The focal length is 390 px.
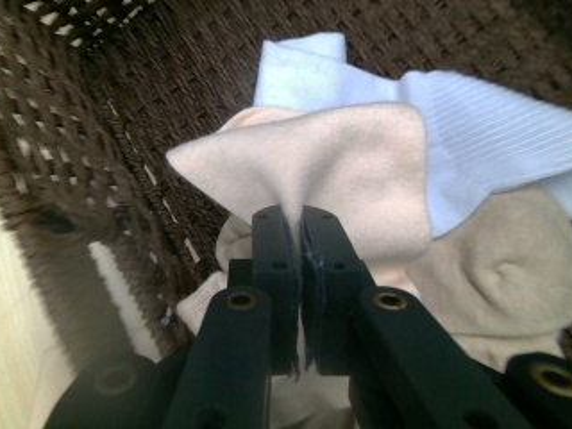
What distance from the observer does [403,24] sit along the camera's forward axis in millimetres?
224

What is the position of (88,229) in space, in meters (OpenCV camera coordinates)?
(-0.074, 0.006, 0.140)

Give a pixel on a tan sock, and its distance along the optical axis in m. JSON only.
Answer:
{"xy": [504, 276], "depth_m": 0.166}

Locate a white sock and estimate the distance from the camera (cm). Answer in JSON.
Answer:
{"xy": [496, 134], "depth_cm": 18.3}

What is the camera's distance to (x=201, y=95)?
230 millimetres

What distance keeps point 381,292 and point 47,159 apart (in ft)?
0.437

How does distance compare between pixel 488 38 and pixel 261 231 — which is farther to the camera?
pixel 488 38

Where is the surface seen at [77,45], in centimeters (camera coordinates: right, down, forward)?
(-13.1, -10.6, 23.4)

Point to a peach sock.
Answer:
(326, 168)

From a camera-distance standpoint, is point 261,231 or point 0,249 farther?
point 0,249

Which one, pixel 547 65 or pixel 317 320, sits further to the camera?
pixel 547 65

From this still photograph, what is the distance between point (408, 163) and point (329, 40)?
112 mm

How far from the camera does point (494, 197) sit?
7.03 inches

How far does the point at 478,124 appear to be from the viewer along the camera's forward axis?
7.31 inches

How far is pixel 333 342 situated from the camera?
8.1 cm

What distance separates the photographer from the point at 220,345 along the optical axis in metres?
0.059

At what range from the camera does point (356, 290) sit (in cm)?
7.9

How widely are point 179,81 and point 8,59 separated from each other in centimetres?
9.6

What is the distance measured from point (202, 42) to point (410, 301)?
219 millimetres

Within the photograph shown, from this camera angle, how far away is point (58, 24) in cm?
21.4
